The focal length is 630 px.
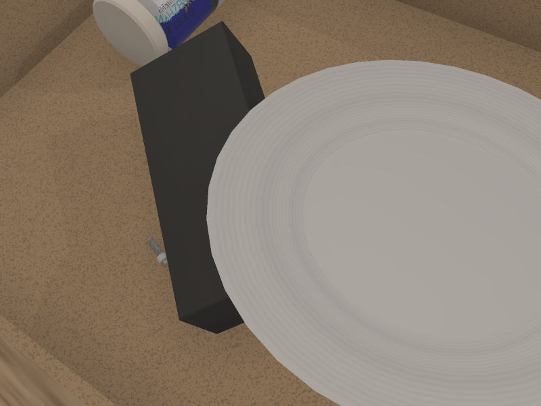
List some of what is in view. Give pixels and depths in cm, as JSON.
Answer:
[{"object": "bolt", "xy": [157, 252], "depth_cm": 42.6}]

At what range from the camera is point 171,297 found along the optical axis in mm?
414

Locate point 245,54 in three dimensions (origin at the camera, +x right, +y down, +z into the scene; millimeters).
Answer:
(-18, -105, 450)

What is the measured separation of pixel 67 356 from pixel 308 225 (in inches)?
7.00

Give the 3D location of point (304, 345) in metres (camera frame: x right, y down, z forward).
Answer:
(0.016, 0.068, 0.301)

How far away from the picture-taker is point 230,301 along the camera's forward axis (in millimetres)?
355

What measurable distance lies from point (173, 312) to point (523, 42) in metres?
0.333

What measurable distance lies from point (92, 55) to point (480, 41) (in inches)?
12.61

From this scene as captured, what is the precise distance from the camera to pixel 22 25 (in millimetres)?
513

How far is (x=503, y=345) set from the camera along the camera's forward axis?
0.316 metres

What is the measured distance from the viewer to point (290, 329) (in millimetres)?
306

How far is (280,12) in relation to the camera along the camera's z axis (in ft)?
1.779

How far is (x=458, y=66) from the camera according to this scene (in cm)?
48.8

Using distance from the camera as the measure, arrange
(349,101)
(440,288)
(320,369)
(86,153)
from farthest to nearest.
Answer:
(86,153) → (349,101) → (440,288) → (320,369)

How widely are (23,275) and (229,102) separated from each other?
187mm

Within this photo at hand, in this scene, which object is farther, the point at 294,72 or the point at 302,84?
the point at 294,72

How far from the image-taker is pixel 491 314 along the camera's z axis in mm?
329

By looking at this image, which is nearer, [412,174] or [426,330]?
[426,330]
